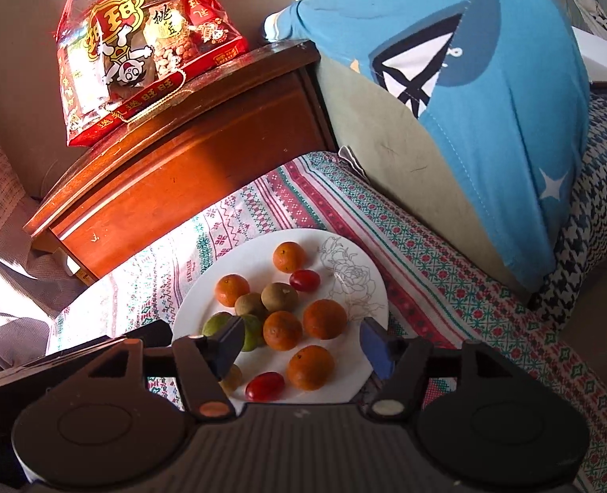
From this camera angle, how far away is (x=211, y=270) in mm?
309

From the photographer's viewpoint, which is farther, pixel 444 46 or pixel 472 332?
pixel 472 332

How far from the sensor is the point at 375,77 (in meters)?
0.207

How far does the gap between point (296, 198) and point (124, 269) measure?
0.275m

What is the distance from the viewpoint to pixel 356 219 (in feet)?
0.968

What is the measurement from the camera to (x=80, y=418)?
0.134 feet

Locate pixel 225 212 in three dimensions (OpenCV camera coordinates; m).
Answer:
(-0.107, -0.046, 0.393)

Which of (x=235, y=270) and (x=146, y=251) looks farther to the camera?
(x=146, y=251)

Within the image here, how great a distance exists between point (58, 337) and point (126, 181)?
29.9 cm

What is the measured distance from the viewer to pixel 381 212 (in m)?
0.284

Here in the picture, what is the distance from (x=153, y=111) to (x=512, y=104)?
1.352ft

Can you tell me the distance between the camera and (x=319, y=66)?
325 millimetres

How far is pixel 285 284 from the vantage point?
0.248 m

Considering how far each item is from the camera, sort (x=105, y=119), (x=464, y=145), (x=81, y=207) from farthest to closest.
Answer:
(x=105, y=119), (x=81, y=207), (x=464, y=145)

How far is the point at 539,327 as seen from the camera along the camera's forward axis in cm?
15.8

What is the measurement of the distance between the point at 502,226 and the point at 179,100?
1.151ft

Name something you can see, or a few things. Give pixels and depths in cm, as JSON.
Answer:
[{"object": "white plate", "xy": [356, 259], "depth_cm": 25.5}, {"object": "orange", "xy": [310, 367], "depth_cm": 18.5}, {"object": "blue cushion", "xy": [514, 118], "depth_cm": 10.9}]

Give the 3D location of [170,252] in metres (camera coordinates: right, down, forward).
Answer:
(-0.184, 0.008, 0.380)
